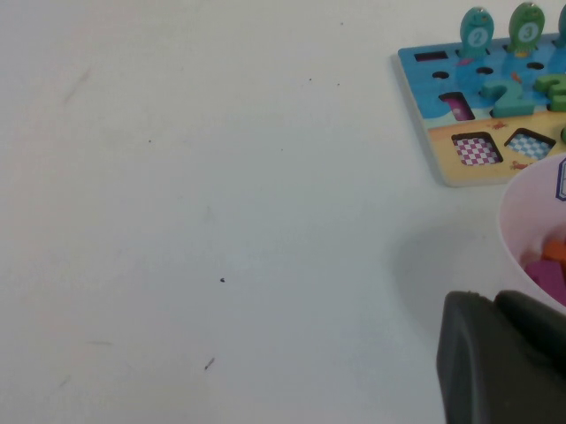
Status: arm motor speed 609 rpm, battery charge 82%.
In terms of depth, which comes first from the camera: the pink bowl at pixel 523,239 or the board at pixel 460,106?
the pink bowl
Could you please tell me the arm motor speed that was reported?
The reported arm motor speed is 609 rpm.
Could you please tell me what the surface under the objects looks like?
It is a plain, pale whitish surface with a few small dark marks on it.
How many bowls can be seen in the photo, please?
One bowl, partly in view.
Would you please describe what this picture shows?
A mostly empty pale surface has a colourful number puzzle board at the upper right, a partly visible pink bowl holding colourful pieces below it, and a dark gripper part in the lower right corner.
